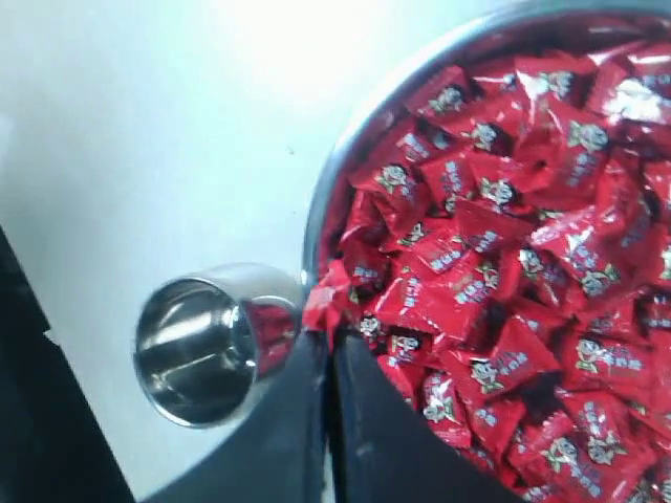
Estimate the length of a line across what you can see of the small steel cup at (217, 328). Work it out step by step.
Actual span ≈ 6.4 cm
Opposite edges: (203, 272), (240, 413)
Span in pixels = sqrt((240 - 203)^2 + (413 - 272)^2) = 146 px
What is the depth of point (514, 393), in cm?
23.6
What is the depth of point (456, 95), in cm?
24.0
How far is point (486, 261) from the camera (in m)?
0.23
